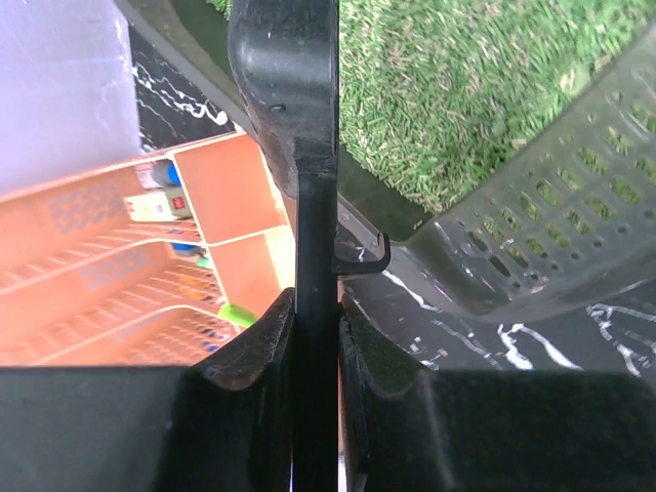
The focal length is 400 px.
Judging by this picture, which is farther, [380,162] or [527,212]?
[380,162]

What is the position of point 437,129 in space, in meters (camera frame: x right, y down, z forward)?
(0.070, -0.072, 0.242)

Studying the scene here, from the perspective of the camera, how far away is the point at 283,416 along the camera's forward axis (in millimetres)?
90

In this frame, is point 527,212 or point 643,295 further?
point 643,295

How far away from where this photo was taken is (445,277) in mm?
206

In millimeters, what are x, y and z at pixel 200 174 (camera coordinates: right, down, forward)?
(-102, -63, 339)

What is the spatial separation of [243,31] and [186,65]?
16.7cm

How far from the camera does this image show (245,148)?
1.213 feet

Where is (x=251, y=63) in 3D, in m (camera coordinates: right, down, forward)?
(-0.017, -0.045, 0.098)

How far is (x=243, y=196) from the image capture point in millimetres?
372

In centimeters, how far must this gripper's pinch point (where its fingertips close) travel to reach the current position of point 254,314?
22.2

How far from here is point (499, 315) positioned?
0.652ft

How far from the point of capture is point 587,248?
16.1 cm

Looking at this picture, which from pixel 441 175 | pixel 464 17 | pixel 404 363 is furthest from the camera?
pixel 441 175

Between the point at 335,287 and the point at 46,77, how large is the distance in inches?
19.38

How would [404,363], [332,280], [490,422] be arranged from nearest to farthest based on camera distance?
[490,422] → [404,363] → [332,280]

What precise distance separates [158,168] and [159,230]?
8.2 centimetres

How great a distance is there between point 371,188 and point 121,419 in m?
0.241

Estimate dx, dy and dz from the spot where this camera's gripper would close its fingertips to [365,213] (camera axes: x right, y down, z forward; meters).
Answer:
(0.029, -0.040, 0.095)

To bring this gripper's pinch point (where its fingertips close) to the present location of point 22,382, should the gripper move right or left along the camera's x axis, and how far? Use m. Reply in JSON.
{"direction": "left", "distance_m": 0.024}

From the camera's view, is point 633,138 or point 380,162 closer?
point 633,138

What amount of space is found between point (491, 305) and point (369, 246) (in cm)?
7.0

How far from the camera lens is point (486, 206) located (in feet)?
0.610

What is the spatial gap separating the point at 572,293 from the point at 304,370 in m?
0.130

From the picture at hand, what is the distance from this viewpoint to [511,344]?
0.291 meters

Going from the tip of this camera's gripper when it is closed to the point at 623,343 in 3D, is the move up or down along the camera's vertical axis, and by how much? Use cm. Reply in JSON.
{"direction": "down", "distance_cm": 3.8}

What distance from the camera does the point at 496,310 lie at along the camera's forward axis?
0.648ft
